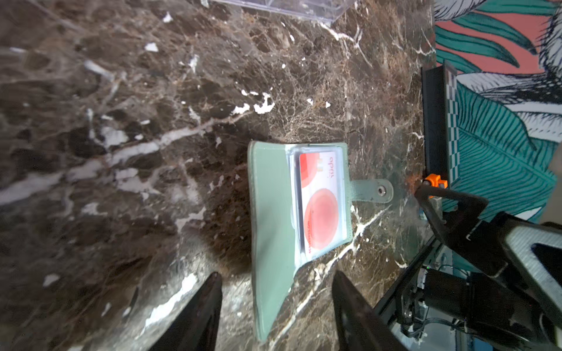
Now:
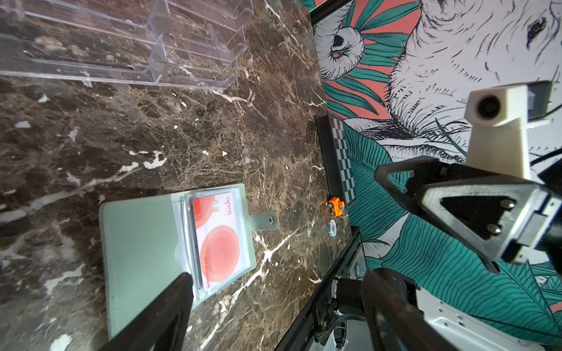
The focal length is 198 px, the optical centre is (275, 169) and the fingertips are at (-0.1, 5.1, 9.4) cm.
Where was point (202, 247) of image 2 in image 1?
[306, 210]
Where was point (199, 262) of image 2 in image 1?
[302, 225]
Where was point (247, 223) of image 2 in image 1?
[347, 190]
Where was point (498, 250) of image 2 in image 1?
out of view
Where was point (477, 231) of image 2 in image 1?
out of view
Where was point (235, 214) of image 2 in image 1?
[337, 178]
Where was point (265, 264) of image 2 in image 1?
[357, 238]
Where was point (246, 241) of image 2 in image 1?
[344, 210]
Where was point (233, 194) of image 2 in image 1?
[336, 154]
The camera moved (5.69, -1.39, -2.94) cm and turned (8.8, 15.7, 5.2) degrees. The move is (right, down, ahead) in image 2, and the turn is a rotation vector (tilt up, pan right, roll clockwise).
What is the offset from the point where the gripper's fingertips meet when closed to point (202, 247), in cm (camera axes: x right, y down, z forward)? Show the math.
Match in image 1: (306, 210)
Lens distortion: small
With the camera's turn undone = (306, 210) rotated by (-8.8, -15.7, -5.2) degrees = (257, 242)
Parallax in x = 257 - 202 = 55 px
Pixels from centre = 257 - 275 = -18 px
Depth = (focal length * move right - pixels from centre * move ahead) / parallax = (198 * 5.69 - (-18) * (-2.94)) / 55 = (1126.62 - 52.92) / 55 = 1073.7 / 55 = 19.5 cm
Right of the camera ~ -7.2 cm
Down from the camera ~ 7.3 cm
Offset = (right, down, depth) - fingertips = (-7.2, 7.3, 19.5) - (-0.1, 5.1, 9.4) = (-7.1, 2.2, 10.1) cm
Would closing now pinch that exact spot? no
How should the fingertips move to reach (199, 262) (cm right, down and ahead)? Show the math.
Match in image 1: (302, 225)
Lens distortion: small
With the camera's turn undone = (302, 225) rotated by (-8.8, -15.7, -5.2) degrees = (254, 259)
Parallax in x = 254 - 199 = 55 px
Pixels from centre = 254 - 275 = -21 px
Depth = (focal length * move right - pixels from centre * move ahead) / parallax = (198 * 5.69 - (-21) * (-2.94)) / 55 = (1126.62 - 61.74) / 55 = 1064.88 / 55 = 19.4 cm
Right of the camera ~ -7.5 cm
Down from the camera ~ 8.6 cm
Offset = (right, down, depth) - fingertips = (-7.5, 8.6, 19.4) - (-0.1, 5.1, 9.4) = (-7.4, 3.5, 10.0) cm
Would closing now pinch that exact spot? no
